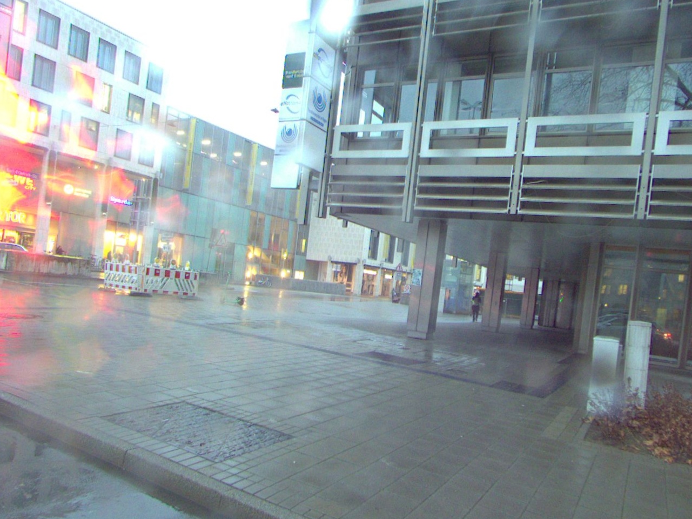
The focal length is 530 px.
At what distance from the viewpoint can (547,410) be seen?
7.03 metres

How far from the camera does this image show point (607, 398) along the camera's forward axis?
651 centimetres

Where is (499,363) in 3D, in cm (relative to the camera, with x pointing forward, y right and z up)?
(1104, 324, -211)

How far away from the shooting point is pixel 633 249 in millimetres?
14233

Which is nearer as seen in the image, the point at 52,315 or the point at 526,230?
the point at 52,315

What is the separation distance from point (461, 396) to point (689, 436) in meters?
2.73

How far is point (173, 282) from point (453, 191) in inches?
455

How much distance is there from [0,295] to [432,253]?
1142cm

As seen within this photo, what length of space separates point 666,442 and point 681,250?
9.68 meters

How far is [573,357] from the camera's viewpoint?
13.0 m

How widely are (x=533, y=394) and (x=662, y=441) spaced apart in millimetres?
2293

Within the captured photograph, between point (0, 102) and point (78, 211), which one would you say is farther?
point (78, 211)

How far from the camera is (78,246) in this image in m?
51.6

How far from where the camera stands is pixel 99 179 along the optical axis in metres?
52.8

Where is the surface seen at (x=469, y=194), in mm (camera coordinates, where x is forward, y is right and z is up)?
(13321, 3096, 1545)

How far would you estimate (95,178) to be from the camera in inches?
2071

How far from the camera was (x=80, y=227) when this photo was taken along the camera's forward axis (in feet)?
169

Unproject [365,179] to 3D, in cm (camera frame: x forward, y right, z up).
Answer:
(1482, 57, 212)

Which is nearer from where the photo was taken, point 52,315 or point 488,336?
point 52,315

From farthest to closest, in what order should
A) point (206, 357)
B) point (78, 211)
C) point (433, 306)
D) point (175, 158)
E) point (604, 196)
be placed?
point (175, 158)
point (78, 211)
point (433, 306)
point (604, 196)
point (206, 357)

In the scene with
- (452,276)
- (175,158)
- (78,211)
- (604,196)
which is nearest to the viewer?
(604,196)

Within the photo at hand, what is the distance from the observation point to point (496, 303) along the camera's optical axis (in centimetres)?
2049

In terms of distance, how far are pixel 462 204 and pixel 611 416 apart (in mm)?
7892
